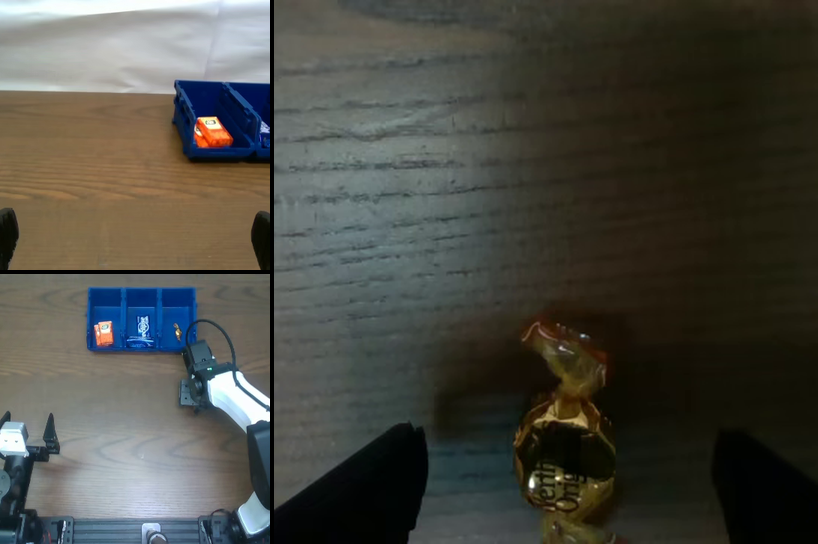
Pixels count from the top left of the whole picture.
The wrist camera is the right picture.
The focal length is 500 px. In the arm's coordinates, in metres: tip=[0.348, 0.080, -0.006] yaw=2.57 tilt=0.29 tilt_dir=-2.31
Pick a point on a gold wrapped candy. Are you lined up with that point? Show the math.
Gold wrapped candy: at (566, 444)
Where the gripper would land: (578, 428)
Gap right in the image ≈ -0.003 m
Gap up in the image ≈ 0.001 m
Image right, in the arm's axes = (cos(yaw), sin(yaw)) = (cos(2.57), sin(2.57)) = (-0.841, 0.541)
Image up, in the arm's axes = (-sin(yaw), cos(yaw)) = (-0.541, -0.841)
Move = gap right · image right + gap up · image up = -0.003 · (-0.841, 0.541) + 0.001 · (-0.541, -0.841) = (0.002, -0.002) m
Target = tip + move = (0.348, 0.080) + (0.002, -0.002) = (0.350, 0.078) m
Distance to move = √(0.002² + (-0.002)²) = 0.003 m
Lined up (within 0.02 m)? 0.003 < 0.02, so yes
